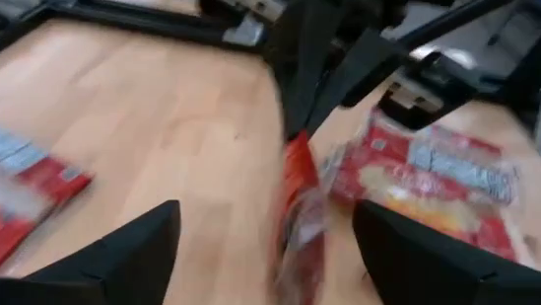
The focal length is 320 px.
the red popcorn bag at (29, 163) lateral position vs fingertips (centimeters; positive means right) = -19.5
the red popcorn bag at (29, 163) offset from the fingertips along pointing direction (centimeters) = 16.6
